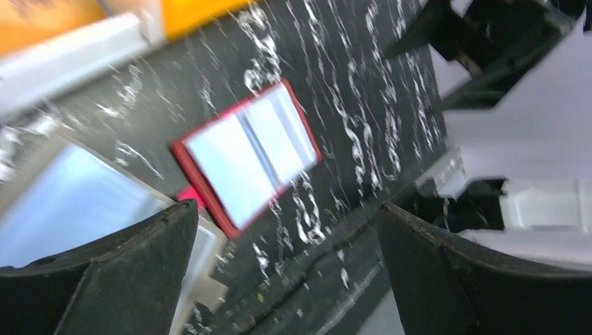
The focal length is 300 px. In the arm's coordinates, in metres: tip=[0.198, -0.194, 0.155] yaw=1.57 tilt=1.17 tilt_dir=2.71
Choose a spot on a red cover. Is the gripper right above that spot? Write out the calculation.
Red cover: at (181, 153)
Where the gripper would land: (167, 205)
Error right in the picture ≈ 0.007 m
Error up in the picture ≈ 0.043 m
Picture right, in the arm's axes = (cos(yaw), sin(yaw)) = (cos(1.57), sin(1.57)) = (0.001, 1.000)
Picture up, in the arm's axes = (-sin(yaw), cos(yaw)) = (-1.000, 0.001)
Move = error right * picture right + error up * picture up = 0.007 * (0.001, 1.000) + 0.043 * (-1.000, 0.001) = (-0.043, 0.007) m
Target = tip + move = (0.198, -0.194) + (-0.043, 0.007) = (0.155, -0.187) m
Length of the move = sqrt((-0.043)^2 + 0.007^2) = 0.044 m
Lined up (within 0.02 m)? 0.044 >= 0.02, so no
